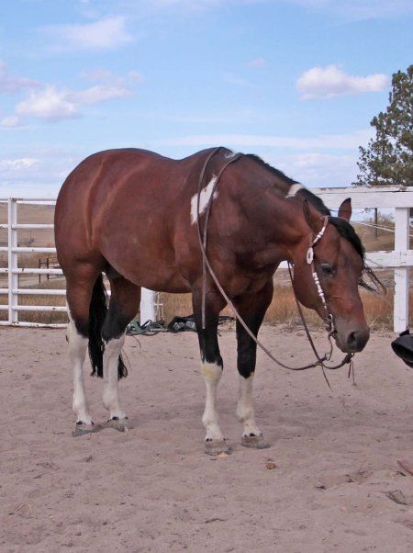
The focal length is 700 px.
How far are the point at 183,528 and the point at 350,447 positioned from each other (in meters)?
1.66

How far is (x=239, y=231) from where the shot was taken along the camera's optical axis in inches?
172

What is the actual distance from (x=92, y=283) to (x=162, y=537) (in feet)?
8.80

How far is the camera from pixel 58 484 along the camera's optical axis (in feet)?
12.8

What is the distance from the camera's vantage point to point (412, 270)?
12.5 metres

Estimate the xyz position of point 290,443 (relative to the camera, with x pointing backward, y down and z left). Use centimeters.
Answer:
(-466, 111, -56)

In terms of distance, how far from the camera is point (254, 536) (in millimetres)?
3080

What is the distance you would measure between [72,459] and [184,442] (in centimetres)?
78

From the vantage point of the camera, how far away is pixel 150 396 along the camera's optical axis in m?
6.18

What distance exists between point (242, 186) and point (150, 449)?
182 cm

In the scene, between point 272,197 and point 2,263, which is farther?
point 2,263

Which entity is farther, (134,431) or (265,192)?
(134,431)

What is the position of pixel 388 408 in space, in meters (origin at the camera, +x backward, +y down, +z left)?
(-5.61, 1.06, -1.47)

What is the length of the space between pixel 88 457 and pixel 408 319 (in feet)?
16.1

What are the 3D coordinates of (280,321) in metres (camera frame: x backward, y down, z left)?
(-8.90, 0.58, -0.94)

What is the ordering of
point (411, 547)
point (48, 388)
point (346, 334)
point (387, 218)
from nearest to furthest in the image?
point (411, 547) → point (346, 334) → point (48, 388) → point (387, 218)

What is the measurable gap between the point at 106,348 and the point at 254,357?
1328 mm

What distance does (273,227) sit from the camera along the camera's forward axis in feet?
14.0

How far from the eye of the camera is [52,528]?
3285 millimetres

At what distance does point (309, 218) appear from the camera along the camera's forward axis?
3992 millimetres

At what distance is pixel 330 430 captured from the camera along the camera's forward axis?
4.98m

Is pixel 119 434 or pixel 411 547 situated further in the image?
pixel 119 434

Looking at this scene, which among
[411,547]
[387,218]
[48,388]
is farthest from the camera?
[387,218]
